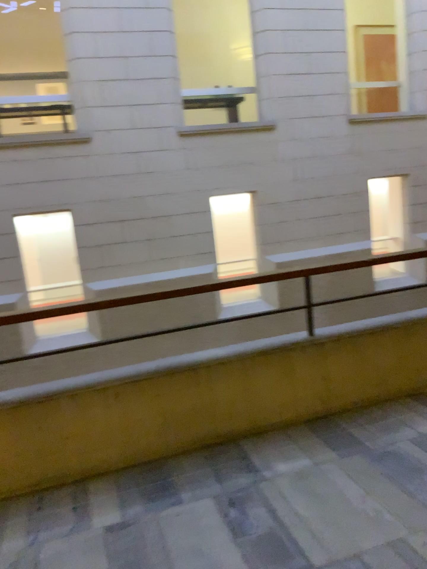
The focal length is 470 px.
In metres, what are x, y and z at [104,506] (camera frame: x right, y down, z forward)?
(-0.51, 1.09, 2.25)

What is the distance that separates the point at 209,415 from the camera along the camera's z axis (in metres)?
2.76

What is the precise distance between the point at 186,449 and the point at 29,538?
2.99 ft

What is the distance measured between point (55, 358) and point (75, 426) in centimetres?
40

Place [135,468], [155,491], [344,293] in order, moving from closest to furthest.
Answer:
[155,491] → [135,468] → [344,293]

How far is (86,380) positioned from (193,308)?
71 centimetres

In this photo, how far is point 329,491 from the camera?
217 cm

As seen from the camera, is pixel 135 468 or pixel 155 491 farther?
pixel 135 468

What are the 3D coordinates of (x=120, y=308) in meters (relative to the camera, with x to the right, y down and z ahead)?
(-0.51, 0.17, 2.64)

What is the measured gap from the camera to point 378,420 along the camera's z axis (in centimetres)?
275

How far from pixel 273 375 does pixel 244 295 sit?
0.51 m

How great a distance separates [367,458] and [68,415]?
1555mm

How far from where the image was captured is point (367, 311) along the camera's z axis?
315 cm

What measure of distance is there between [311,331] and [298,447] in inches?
29.2

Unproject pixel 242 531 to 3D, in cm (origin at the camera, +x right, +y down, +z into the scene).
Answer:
(13, 106, 198)

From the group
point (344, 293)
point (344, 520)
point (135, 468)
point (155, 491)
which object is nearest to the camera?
point (344, 520)

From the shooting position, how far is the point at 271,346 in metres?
2.85

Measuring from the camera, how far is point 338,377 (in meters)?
3.00

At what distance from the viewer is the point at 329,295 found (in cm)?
306

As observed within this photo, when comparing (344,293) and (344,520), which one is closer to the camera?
(344,520)

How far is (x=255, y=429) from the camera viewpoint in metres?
2.83

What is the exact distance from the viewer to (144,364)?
8.69ft
